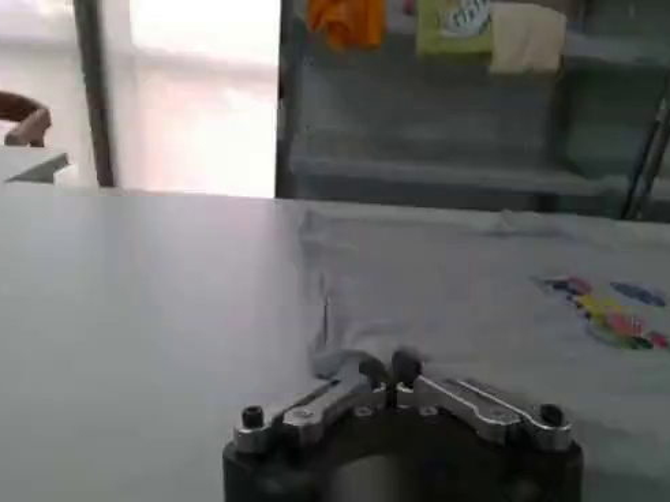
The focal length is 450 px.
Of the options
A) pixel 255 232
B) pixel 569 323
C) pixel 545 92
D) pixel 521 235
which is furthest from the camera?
pixel 545 92

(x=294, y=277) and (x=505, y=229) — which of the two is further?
(x=505, y=229)

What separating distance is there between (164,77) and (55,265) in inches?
54.71

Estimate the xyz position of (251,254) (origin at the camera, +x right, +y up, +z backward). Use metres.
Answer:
(-0.090, -0.004, -0.498)

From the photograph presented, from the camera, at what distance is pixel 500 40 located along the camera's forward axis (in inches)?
42.32

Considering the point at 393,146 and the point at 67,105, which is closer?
the point at 393,146

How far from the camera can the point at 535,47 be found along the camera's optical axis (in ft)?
3.584

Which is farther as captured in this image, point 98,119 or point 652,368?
point 98,119

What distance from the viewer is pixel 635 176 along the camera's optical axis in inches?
45.46

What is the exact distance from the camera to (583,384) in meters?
0.330

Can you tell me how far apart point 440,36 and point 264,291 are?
89.9cm

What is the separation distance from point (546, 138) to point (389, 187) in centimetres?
58.1

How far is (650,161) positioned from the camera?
44.05 inches

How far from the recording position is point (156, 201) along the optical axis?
62.7 centimetres

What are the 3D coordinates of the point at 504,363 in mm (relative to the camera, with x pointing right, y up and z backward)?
(134, -89, -347)

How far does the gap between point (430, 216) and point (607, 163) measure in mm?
981

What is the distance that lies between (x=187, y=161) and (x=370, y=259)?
1.426 metres

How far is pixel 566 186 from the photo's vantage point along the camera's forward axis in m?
1.250

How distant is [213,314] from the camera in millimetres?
385

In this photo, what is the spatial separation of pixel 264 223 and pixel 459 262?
250 mm

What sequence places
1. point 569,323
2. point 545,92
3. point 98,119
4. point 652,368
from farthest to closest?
point 98,119, point 545,92, point 569,323, point 652,368

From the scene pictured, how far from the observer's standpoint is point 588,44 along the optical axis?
1112 mm

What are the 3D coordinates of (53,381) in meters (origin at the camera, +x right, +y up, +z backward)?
(-0.182, -0.085, -0.299)
